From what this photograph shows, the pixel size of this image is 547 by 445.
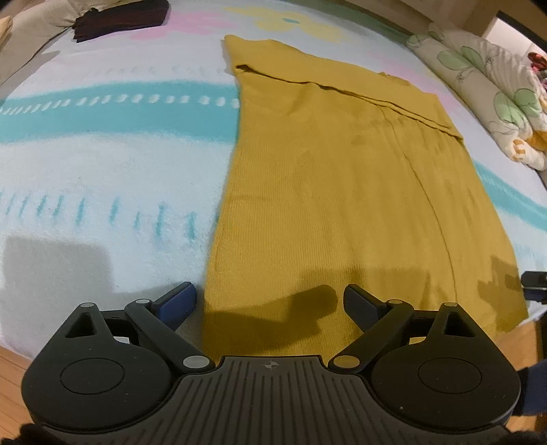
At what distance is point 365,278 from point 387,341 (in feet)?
0.311

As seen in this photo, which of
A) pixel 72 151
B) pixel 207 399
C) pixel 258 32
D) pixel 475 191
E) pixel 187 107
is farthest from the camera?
pixel 258 32

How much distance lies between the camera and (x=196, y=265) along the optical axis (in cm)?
14.0

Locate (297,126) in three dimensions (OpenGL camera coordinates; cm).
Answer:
(2.3, 9.6, -22.2)

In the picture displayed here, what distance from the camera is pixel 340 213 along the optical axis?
18.2cm

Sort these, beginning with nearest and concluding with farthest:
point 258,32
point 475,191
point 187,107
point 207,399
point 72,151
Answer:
point 207,399
point 72,151
point 187,107
point 475,191
point 258,32

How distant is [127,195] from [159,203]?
0.025 metres

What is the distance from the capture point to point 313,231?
0.553 ft

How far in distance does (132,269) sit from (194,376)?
9.7cm

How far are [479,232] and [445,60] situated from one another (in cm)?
71.6

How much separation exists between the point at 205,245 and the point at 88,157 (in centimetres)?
12.4

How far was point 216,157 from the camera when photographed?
0.604 ft

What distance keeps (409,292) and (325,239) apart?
0.250 ft

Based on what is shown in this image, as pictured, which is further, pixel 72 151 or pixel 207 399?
pixel 72 151

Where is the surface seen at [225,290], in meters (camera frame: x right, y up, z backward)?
(-0.026, -0.033, -0.136)

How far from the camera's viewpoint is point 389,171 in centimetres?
22.5

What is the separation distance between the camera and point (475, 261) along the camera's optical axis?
20.1cm

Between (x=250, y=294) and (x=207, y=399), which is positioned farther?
(x=250, y=294)

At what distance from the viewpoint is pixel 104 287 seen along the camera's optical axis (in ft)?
0.389

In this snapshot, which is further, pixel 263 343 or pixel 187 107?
pixel 187 107

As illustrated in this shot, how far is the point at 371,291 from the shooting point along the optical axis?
0.515ft

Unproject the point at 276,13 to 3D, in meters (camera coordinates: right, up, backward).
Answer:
(0.010, 0.553, -0.476)

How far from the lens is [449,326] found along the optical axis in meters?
0.076
